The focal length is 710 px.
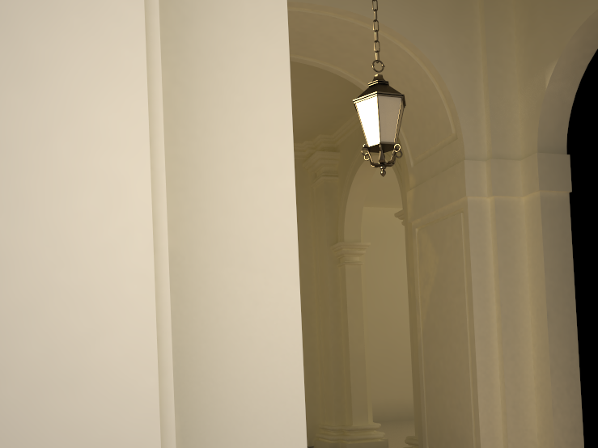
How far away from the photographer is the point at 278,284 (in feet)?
8.92

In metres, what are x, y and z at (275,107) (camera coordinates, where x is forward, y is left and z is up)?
(2.87, 0.09, 0.44)

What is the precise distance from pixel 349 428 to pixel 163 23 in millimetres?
12077

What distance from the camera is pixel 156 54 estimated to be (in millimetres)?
2375

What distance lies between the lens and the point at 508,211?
840cm

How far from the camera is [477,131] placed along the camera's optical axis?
859 centimetres

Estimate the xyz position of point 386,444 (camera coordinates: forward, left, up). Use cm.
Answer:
(1383, -177, -443)

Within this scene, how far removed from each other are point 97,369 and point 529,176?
714 cm

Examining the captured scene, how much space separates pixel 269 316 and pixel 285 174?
0.56 meters

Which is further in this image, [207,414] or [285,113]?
[285,113]

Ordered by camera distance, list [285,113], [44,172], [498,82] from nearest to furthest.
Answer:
[44,172]
[285,113]
[498,82]

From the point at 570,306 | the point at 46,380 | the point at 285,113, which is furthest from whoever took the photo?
the point at 570,306

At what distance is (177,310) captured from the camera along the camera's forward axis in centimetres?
258

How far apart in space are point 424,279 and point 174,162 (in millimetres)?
6957

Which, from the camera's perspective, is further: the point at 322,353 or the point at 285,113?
the point at 322,353

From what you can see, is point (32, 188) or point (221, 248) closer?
point (32, 188)

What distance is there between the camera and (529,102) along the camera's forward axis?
8.53 metres

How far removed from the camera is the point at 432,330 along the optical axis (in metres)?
8.98

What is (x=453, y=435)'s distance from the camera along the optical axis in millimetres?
8342

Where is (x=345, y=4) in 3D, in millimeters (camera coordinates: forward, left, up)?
(8370, -516, 2387)

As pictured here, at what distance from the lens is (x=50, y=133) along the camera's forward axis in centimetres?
218

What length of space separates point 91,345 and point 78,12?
1006 mm

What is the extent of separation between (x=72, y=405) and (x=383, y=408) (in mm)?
20176
